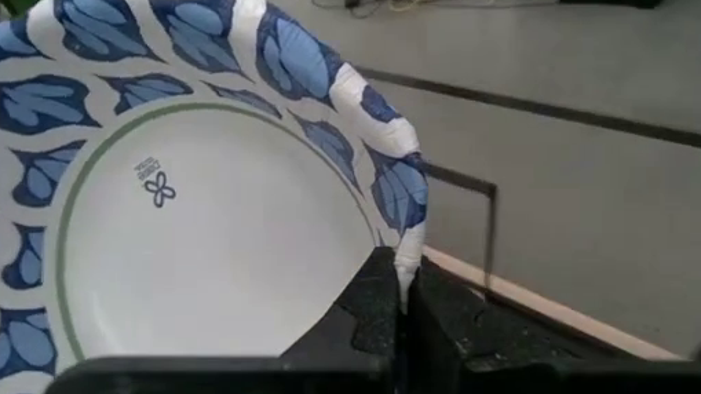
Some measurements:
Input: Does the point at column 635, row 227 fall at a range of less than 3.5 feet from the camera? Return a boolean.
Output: false
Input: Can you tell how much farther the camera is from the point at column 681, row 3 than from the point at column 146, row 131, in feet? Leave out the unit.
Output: 6.3
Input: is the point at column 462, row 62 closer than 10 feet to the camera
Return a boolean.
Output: true
